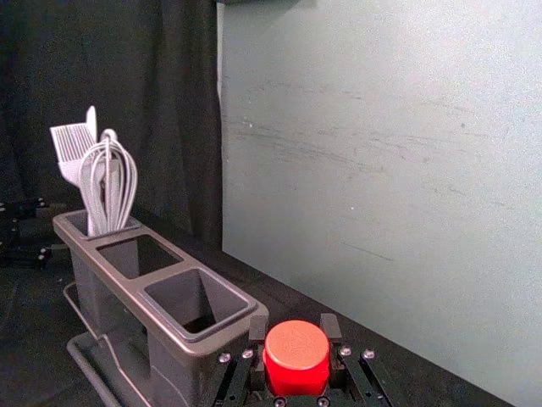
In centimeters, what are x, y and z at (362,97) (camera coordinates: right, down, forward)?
(18.7, -21.7, 67.3)

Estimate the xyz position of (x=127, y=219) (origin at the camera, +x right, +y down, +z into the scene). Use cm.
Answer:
(-12.9, 1.3, 30.0)

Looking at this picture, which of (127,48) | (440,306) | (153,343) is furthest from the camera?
(127,48)

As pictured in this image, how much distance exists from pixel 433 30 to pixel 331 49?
19.8 cm

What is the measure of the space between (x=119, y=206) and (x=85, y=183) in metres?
0.035

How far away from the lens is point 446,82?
57.1cm

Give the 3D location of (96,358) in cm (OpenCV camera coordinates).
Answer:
(-18.5, 16.4, 35.2)

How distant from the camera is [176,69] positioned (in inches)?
33.72

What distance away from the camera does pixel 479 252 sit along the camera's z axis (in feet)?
1.972

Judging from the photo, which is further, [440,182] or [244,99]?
[244,99]

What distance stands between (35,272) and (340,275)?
2.026 feet

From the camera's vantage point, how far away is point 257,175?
0.911 meters

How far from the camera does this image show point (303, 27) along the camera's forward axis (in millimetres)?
719

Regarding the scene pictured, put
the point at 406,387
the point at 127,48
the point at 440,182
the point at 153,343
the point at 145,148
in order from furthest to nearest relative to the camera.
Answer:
1. the point at 145,148
2. the point at 127,48
3. the point at 440,182
4. the point at 406,387
5. the point at 153,343

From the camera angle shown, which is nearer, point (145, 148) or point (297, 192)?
point (297, 192)

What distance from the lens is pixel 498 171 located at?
553mm

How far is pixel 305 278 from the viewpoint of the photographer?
0.890m

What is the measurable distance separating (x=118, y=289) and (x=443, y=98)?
59.2 cm

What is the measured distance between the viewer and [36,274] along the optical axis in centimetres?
49.7

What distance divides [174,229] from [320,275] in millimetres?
391

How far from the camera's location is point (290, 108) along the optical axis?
0.792 metres

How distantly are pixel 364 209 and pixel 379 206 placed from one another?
1.44 inches

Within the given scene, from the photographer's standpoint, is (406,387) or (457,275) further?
(457,275)
